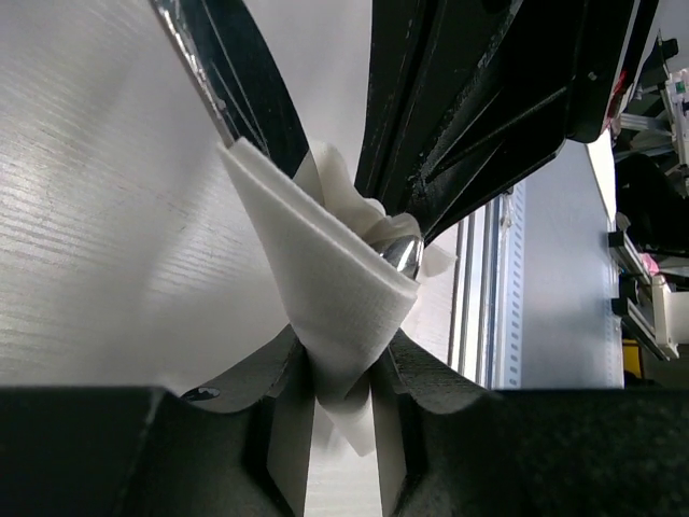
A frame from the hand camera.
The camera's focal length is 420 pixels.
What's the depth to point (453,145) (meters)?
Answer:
0.116 m.
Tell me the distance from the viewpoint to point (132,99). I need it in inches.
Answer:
6.9 in.
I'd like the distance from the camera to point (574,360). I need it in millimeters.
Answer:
553 mm.
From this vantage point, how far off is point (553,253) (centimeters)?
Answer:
54.0 cm.
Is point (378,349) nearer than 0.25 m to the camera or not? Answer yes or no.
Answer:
Yes.
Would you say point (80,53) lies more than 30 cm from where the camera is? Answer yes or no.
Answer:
No.
